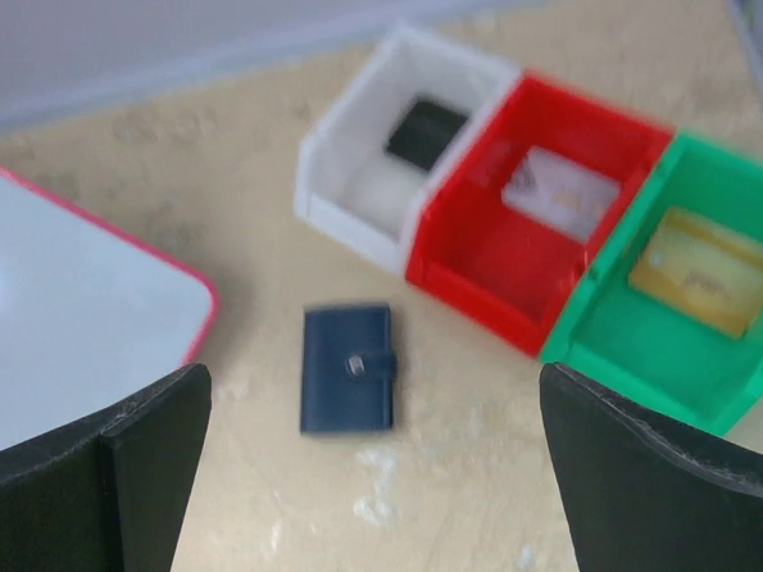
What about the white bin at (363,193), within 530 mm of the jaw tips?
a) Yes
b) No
a)
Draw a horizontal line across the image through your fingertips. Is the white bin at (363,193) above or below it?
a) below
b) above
b)
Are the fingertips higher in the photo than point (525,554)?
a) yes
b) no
a)
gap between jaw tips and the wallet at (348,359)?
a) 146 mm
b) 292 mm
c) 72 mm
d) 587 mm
b)
